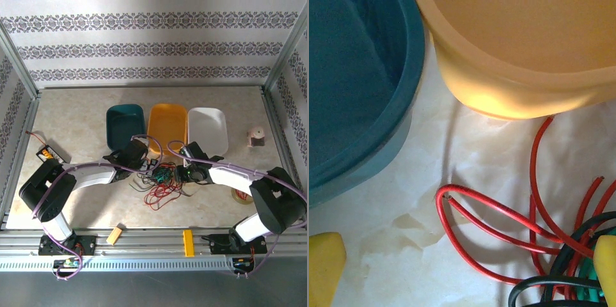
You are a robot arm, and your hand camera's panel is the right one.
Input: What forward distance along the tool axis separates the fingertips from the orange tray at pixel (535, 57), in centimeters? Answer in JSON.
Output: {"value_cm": 9.9}
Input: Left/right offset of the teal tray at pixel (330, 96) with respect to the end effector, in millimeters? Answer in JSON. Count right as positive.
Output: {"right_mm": -77}
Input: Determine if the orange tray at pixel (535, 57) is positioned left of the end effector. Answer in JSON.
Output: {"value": false}
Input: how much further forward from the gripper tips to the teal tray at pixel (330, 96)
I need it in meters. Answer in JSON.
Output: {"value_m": 0.069}
